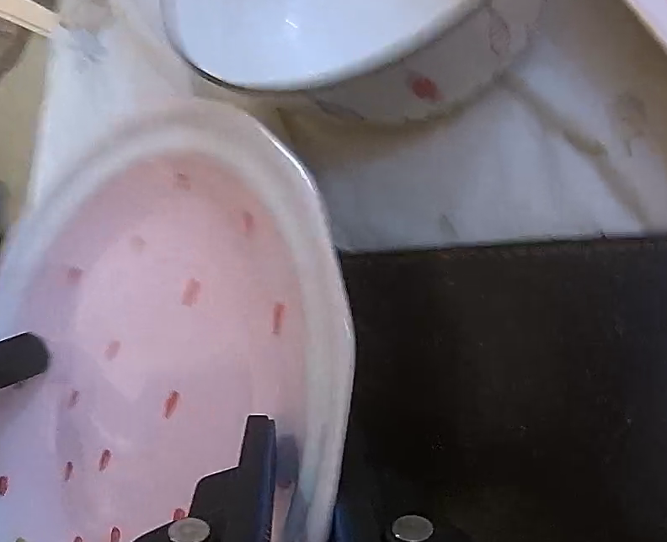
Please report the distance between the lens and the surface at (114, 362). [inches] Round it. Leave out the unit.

7

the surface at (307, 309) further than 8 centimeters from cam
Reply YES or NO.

YES

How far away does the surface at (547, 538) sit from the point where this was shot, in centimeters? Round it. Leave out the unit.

11

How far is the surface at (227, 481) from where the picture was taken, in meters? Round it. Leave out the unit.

0.09

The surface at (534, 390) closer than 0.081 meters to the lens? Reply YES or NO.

NO

